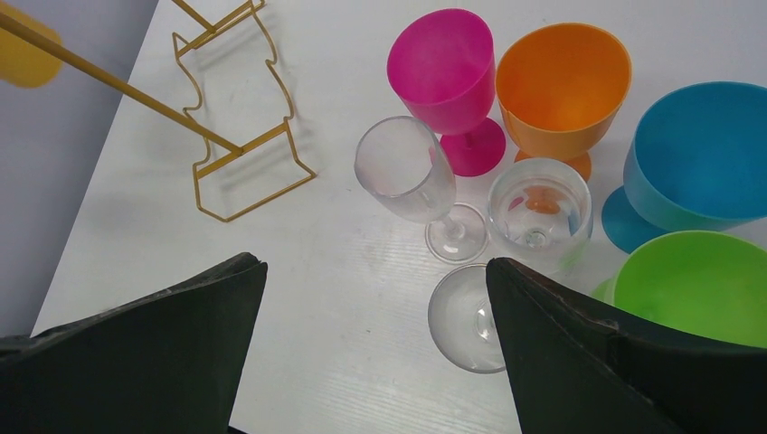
How far do I need to slide sideways to line up with the pink goblet at (440, 65) in meters? 0.056 meters to the right
How far in the gripper's pointing direction does the pink goblet at (440, 65) lie beyond the fingertips in meters? Approx. 0.244 meters
